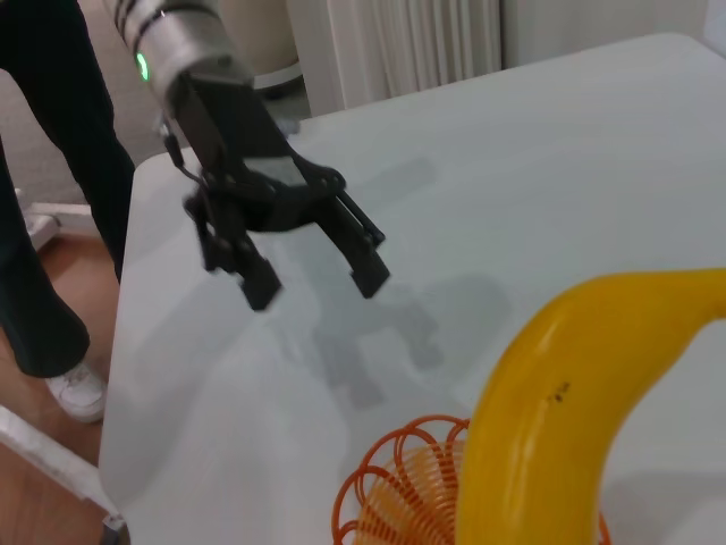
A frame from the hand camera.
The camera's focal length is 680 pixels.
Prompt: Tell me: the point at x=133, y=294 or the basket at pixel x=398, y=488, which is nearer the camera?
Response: basket at pixel x=398, y=488

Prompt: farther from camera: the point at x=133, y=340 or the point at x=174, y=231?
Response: point at x=174, y=231

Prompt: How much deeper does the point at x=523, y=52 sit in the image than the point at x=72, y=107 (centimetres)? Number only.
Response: 25.5

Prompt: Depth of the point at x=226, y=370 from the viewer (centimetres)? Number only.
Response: 48.3

